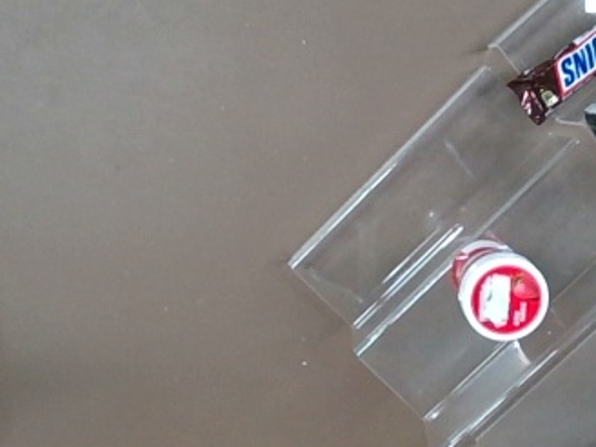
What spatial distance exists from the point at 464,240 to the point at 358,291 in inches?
3.88

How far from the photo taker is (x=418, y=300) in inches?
22.69

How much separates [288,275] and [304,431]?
14.2 centimetres

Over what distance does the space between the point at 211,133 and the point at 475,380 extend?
0.296m

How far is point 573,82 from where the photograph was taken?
1.586ft

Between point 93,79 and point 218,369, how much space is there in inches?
10.41

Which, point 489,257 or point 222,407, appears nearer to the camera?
point 489,257

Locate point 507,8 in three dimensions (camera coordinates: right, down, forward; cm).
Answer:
(16.8, -17.2, 57.0)

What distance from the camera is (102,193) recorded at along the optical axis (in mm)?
627

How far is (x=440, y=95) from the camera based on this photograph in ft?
1.913

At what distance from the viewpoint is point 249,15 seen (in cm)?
59.3

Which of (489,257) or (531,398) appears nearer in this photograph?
(489,257)

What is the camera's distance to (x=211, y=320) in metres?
0.630

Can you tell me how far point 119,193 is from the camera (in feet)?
2.050

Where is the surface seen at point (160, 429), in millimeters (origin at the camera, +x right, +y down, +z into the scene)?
(-121, 183, 648)

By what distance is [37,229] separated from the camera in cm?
63.8

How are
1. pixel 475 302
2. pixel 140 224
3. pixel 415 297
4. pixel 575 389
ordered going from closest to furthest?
pixel 475 302 → pixel 575 389 → pixel 415 297 → pixel 140 224

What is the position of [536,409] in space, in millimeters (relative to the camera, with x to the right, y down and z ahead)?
(176, 137, 512)

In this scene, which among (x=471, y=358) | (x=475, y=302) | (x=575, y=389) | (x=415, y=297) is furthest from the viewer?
(x=471, y=358)

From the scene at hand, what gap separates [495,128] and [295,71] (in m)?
0.169

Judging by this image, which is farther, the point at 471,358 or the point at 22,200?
the point at 22,200

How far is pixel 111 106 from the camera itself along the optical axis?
0.616 m

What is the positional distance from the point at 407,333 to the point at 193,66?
280mm
